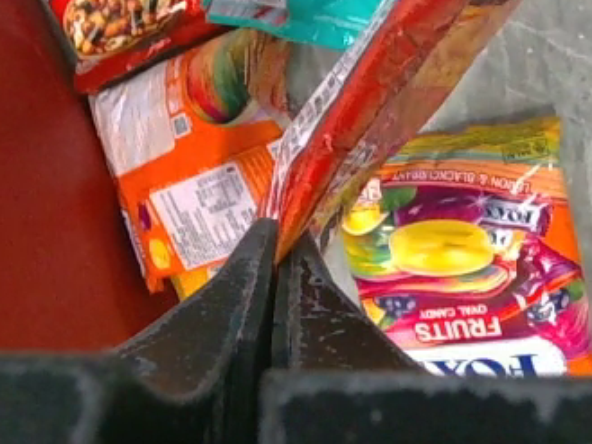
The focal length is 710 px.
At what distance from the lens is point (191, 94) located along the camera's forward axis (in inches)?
15.20

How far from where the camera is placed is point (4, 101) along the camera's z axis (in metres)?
0.377

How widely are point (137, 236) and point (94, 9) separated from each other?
0.135 m

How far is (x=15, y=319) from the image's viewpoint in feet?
1.103

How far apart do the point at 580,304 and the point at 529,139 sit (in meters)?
0.090

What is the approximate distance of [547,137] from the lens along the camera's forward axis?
334 millimetres

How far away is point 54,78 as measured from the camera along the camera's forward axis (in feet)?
1.368

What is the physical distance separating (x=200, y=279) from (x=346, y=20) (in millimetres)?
184

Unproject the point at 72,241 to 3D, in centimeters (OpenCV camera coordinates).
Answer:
(-12.1, 1.0, 38.8)

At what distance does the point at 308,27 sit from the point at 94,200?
163 millimetres

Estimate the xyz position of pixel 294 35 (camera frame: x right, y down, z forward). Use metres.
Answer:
(-0.001, -0.099, 0.364)

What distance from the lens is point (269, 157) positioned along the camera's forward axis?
1.243ft

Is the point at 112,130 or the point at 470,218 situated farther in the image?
the point at 112,130

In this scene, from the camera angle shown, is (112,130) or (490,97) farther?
(112,130)

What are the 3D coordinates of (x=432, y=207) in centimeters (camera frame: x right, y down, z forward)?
(7.0, -0.8, 35.8)

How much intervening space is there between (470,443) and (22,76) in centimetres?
40.5

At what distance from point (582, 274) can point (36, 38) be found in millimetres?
339

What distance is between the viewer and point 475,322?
0.372m

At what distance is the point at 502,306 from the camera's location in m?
0.364

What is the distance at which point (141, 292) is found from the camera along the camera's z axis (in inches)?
17.04
